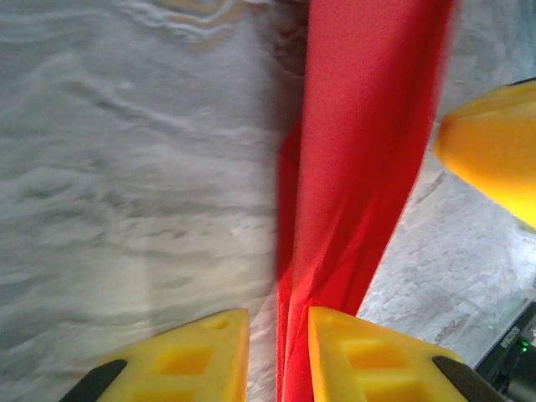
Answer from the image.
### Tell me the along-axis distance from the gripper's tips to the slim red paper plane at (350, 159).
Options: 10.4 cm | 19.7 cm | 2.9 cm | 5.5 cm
2.9 cm

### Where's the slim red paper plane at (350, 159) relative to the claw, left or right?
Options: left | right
right

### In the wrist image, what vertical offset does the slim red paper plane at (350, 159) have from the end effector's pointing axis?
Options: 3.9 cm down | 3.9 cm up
3.9 cm up

